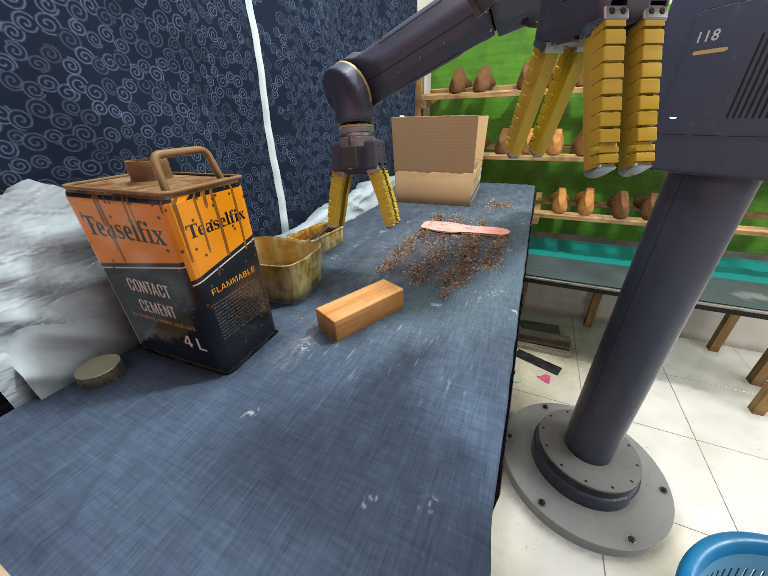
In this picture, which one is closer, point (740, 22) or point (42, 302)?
point (42, 302)

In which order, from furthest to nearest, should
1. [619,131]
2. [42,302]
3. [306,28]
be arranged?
1. [306,28]
2. [42,302]
3. [619,131]

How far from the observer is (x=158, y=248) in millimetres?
341

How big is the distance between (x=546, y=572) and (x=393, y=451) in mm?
1006

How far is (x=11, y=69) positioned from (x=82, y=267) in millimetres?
244

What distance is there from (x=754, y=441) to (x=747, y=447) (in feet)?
0.192

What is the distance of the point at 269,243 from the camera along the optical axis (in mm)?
668

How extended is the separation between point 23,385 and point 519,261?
84.7cm

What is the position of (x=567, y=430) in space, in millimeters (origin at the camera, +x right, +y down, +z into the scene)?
(650, 505, 1105)

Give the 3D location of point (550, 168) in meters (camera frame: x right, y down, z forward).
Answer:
(0.906, -0.650, 1.699)

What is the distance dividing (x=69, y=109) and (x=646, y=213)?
1.846 meters

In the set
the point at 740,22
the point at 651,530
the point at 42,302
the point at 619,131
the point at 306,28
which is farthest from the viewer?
the point at 651,530

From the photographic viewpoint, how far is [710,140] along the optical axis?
0.580 meters

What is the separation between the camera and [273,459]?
316 mm

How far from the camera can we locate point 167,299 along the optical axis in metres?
0.382

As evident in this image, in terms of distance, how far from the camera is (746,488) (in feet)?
3.607

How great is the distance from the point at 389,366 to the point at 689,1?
0.849 m

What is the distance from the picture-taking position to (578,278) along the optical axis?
1400 mm

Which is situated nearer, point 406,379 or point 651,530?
point 406,379

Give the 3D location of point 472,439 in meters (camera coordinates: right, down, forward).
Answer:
(0.094, 0.160, 0.330)

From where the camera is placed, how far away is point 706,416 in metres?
1.359

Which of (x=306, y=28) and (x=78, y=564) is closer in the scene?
(x=78, y=564)

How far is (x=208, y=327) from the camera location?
0.381 metres
